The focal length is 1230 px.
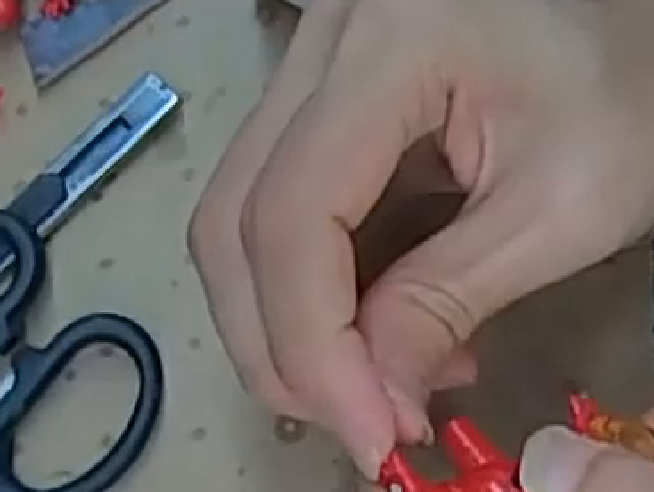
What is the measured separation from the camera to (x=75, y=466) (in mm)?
269

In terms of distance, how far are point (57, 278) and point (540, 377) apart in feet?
0.362

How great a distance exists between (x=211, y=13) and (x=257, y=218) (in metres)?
0.118

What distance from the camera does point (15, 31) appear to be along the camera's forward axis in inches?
11.58

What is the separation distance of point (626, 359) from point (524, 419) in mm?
29

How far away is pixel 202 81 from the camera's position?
295mm

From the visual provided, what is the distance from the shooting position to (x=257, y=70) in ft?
0.971

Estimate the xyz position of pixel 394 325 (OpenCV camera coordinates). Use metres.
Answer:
(0.012, 0.014, 0.216)

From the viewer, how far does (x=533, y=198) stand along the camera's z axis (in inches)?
8.54

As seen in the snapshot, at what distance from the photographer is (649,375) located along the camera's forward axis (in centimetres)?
27.8

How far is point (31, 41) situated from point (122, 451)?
0.102 m

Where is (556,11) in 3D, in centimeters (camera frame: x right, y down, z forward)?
(4.3, -4.3, 22.7)

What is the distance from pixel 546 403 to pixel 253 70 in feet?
0.339

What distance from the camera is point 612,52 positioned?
0.225 meters

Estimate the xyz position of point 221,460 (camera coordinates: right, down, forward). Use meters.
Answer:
(-0.022, 0.046, 0.268)

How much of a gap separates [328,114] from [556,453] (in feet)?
0.225

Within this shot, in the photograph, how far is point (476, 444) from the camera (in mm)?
220

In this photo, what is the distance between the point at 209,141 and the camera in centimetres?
29.2
